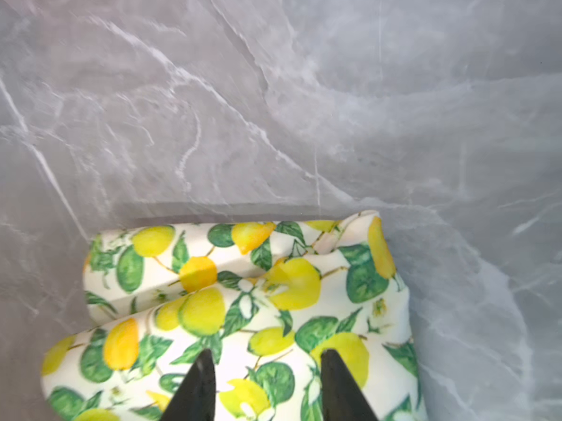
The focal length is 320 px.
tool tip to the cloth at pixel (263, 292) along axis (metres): 0.044
